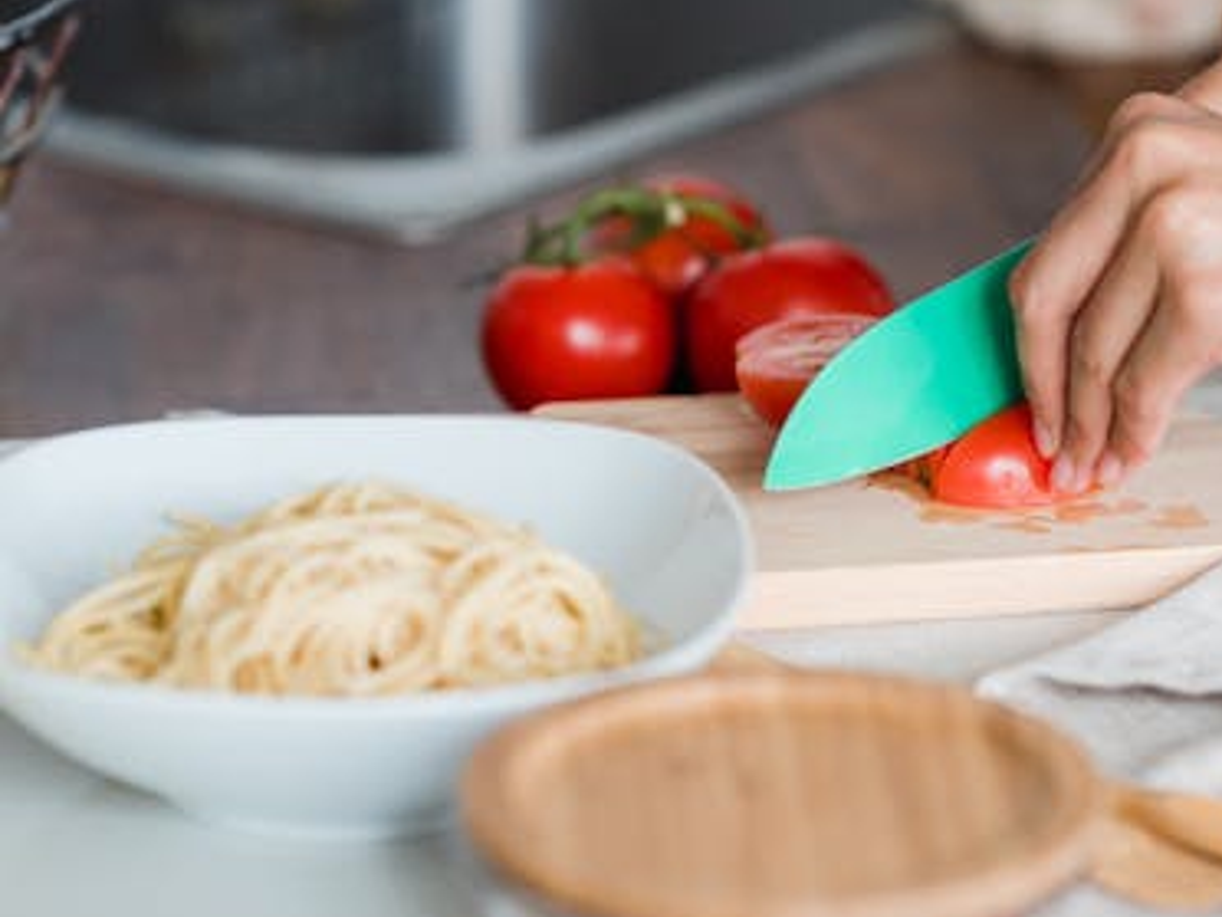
(1) Depth to the knife at x=977, y=323, please.
Solution: 1.71 m.
(2) In this picture, how far from the camera is the cooked spaghetti at x=343, y=606?
Solution: It's about 1.50 m away.
(3) Tell me if the wooden lid at x=780, y=816 is beyond 2 m from the camera. True or false?
Solution: false
